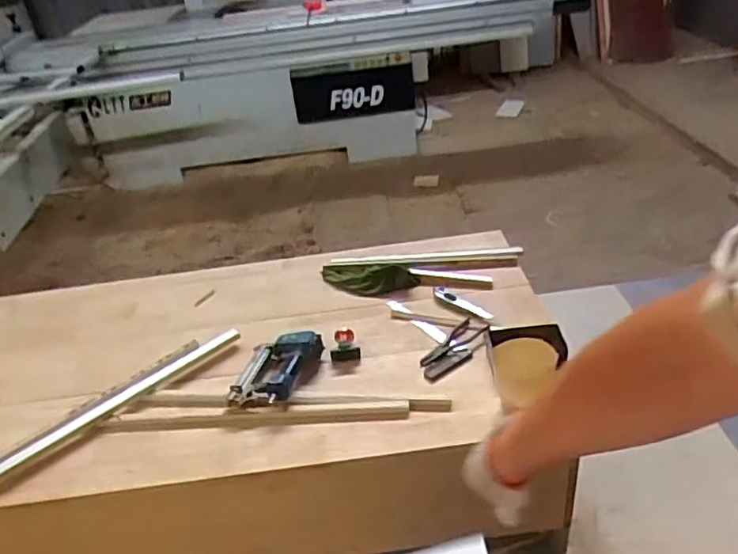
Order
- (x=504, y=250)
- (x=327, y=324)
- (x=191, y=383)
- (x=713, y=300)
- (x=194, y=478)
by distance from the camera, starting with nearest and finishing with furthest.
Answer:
(x=713, y=300)
(x=194, y=478)
(x=191, y=383)
(x=327, y=324)
(x=504, y=250)

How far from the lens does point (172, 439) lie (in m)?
1.36

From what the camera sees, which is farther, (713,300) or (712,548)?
(712,548)

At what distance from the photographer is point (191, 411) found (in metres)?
1.41

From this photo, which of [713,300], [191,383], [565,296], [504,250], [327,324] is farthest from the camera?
[565,296]

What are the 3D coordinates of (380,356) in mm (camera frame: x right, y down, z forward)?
(28, 198, 1521)

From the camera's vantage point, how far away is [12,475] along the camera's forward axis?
4.187 ft

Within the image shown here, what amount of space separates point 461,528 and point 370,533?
21.6 centimetres

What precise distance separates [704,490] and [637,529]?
192 mm

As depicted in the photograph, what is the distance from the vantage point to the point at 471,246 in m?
1.89

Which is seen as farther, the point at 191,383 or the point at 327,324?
the point at 327,324

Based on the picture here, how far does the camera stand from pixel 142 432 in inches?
54.06

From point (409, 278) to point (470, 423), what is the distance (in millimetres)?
594

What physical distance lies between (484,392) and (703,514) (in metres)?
0.70

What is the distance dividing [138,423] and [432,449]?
667 mm

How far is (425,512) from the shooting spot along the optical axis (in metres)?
1.39

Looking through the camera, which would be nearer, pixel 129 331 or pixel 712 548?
pixel 712 548

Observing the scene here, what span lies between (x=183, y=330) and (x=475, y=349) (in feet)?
2.74

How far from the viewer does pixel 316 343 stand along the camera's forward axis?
1.49m

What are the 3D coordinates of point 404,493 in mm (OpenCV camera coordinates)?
(78, 473, 1337)

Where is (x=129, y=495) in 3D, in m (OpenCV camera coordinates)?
(-0.494, 0.452, 1.264)

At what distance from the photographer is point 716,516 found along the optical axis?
4.999 ft

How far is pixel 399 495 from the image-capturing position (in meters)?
1.34
